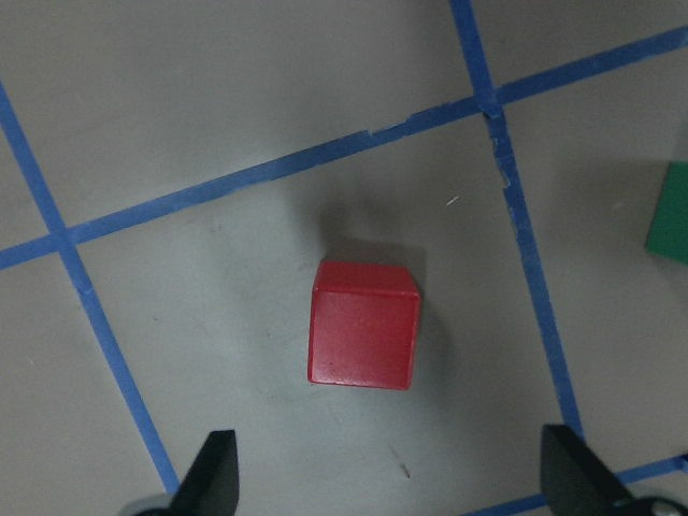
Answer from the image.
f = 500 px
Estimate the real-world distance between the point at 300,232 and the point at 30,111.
15.0 cm

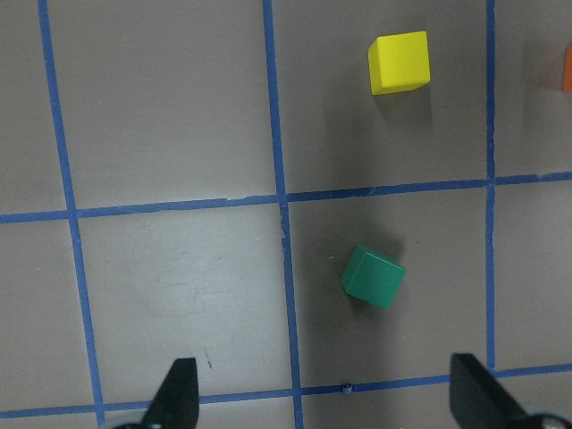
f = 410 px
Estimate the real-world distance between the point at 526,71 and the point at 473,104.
7.0 cm

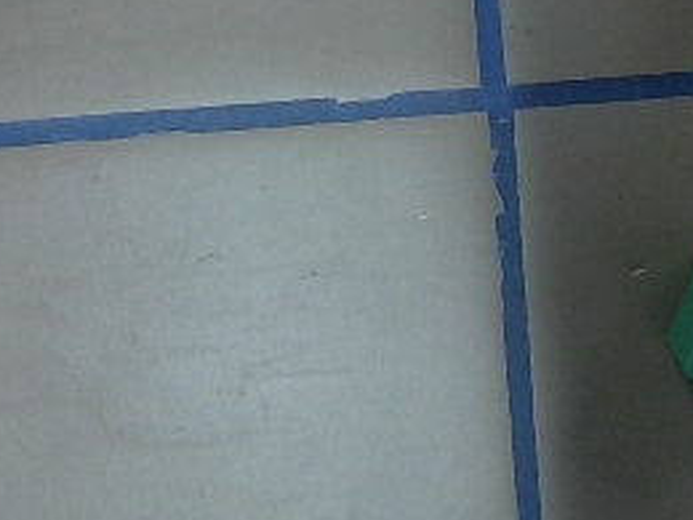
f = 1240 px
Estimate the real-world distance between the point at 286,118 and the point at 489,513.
18.0 cm

